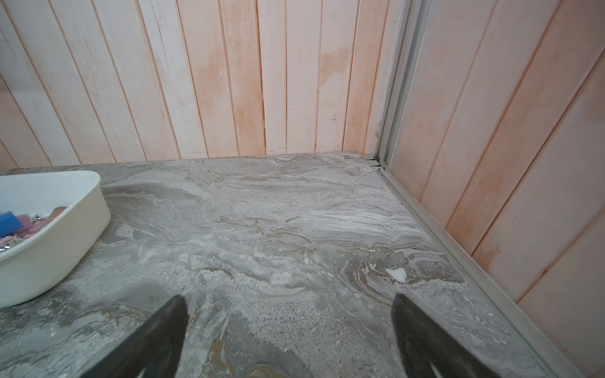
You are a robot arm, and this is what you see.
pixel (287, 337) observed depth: 19.1 cm.
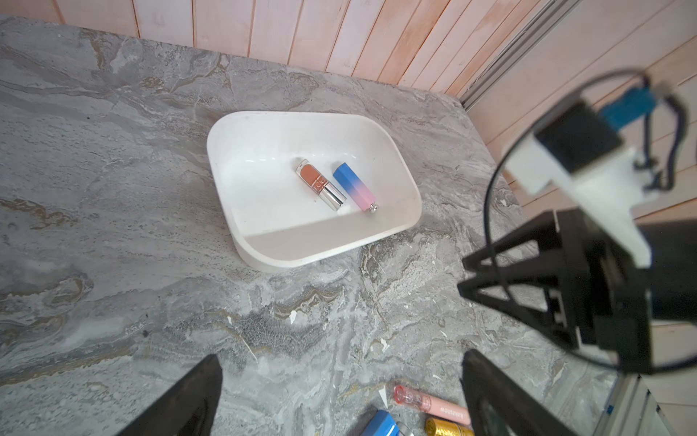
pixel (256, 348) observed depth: 23.2 cm.
